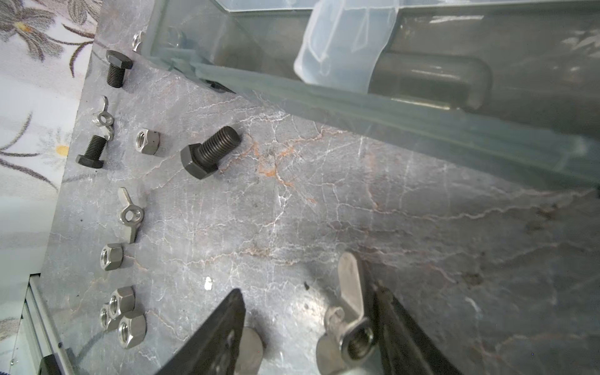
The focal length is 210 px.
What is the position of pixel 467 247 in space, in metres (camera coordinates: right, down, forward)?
(0.063, 0.025, 0.084)

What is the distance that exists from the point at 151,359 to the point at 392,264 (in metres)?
0.223

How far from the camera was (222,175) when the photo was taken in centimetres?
16.4

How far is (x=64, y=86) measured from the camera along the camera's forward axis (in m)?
0.412

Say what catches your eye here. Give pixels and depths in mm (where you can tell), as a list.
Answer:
- bench [324, 201]: 117 mm
- case [422, 127]

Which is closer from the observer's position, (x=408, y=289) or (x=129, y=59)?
(x=408, y=289)

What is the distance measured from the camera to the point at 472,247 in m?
0.083

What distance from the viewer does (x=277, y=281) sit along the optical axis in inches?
5.00

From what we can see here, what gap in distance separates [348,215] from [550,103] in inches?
3.37

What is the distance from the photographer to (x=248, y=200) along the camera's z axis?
14.6 cm

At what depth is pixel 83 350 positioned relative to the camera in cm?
25.8

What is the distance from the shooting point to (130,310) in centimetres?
20.5

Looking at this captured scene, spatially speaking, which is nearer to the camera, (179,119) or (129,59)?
(179,119)

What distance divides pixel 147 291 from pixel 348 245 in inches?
8.14

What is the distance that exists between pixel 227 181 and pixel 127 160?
0.614 ft

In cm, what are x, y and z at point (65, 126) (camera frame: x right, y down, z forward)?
(-48.3, -9.9, 42.1)

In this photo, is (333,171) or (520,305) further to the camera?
(333,171)

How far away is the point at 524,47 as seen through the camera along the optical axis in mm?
81
